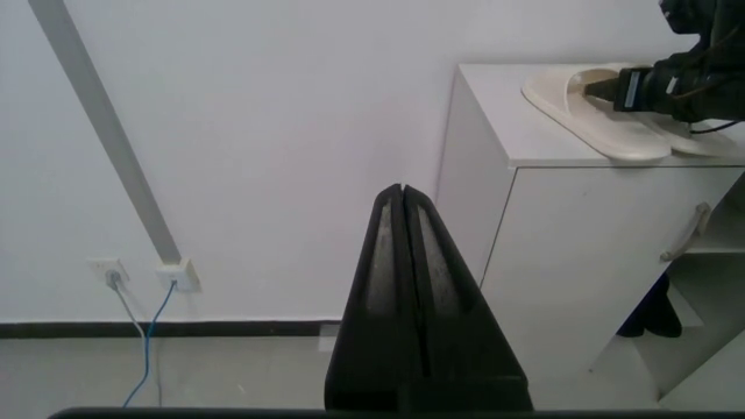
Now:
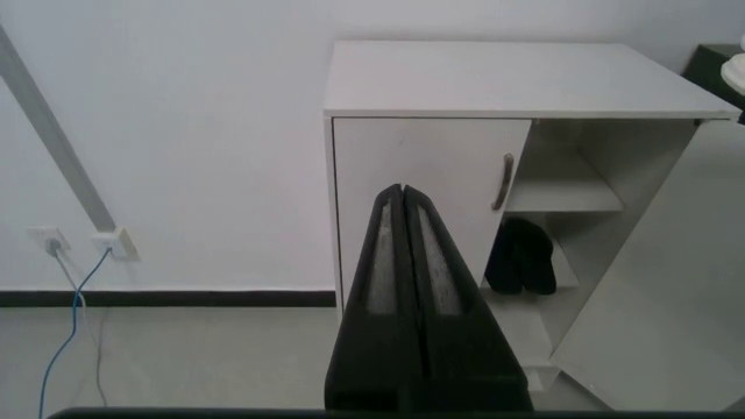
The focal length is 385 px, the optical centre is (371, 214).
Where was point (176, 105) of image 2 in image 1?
[266, 133]
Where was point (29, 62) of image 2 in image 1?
[112, 90]
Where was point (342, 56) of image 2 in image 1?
[483, 84]
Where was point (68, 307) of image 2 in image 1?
[127, 338]
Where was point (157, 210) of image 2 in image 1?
[229, 241]
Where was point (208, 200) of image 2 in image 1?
[286, 231]
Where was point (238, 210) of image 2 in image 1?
[316, 240]
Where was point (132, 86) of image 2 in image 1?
[220, 114]
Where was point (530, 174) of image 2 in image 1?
hidden
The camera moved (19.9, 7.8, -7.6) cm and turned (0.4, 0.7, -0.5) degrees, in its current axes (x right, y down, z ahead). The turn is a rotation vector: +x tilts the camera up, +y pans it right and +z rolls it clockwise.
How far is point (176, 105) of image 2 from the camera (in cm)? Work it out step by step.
In image 1: (266, 133)
Lens distortion: small
With the camera's turn undone = (266, 133) rotated by (-0.4, -0.7, 0.5) degrees = (262, 135)
Parallax in x = 262 - 176 = 86 px
Pixels from centre = 262 - 371 = -109 px
Depth = (focal length * move right - pixels from centre * move ahead) / parallax = (385 * 19.9 - (-109) * (-7.6)) / 86 = (7661.5 - 828.4) / 86 = 6833.1 / 86 = 79.5 cm
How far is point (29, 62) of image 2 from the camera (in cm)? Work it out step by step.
In image 1: (112, 90)
Lens distortion: small
With the camera's turn undone = (112, 90) rotated by (-0.4, -0.7, 0.5) degrees = (107, 90)
Parallax in x = 107 - 29 = 78 px
Pixels from centre = 107 - 371 = -264 px
Depth = (focal length * move right - pixels from centre * move ahead) / parallax = (385 * 19.9 - (-264) * (-7.6)) / 78 = (7661.5 - 2006.4) / 78 = 5655.1 / 78 = 72.5 cm
